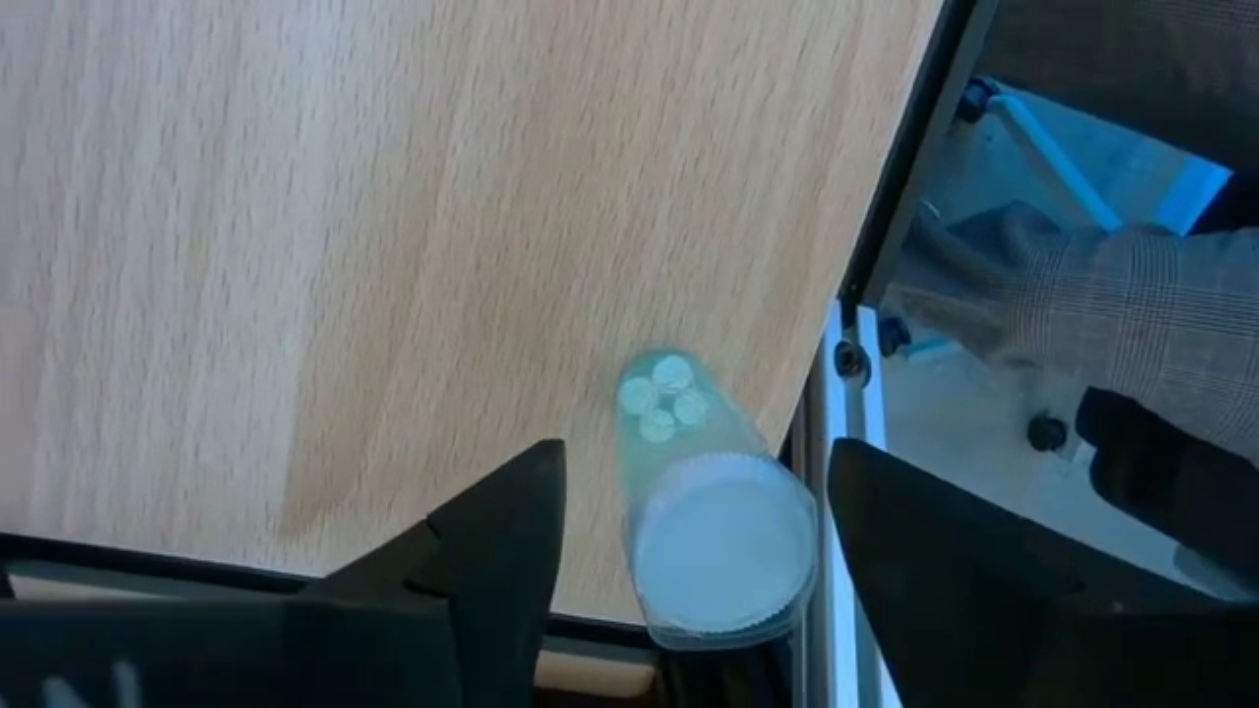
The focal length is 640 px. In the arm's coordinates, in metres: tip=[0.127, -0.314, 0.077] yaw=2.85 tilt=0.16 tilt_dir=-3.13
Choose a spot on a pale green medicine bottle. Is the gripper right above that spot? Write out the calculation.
Pale green medicine bottle: at (693, 500)
Where the gripper would land: (693, 470)
Gap right in the image ≈ -0.004 m
Gap up in the image ≈ 0.004 m
Image right, in the arm's axes = (cos(yaw), sin(yaw)) = (cos(2.85), sin(2.85)) = (-0.958, 0.287)
Image up, in the arm's axes = (-sin(yaw), cos(yaw)) = (-0.287, -0.958)
Move = gap right * image right + gap up * image up = -0.004 * (-0.958, 0.287) + 0.004 * (-0.287, -0.958) = (0.003, -0.005) m
New position = tip + move = (0.127, -0.314) + (0.003, -0.005) = (0.130, -0.319) m
Length of the move = sqrt(0.003^2 + (-0.005)^2) = 0.006 m
Lined up (within 0.02 m)? 0.006 < 0.02, so yes
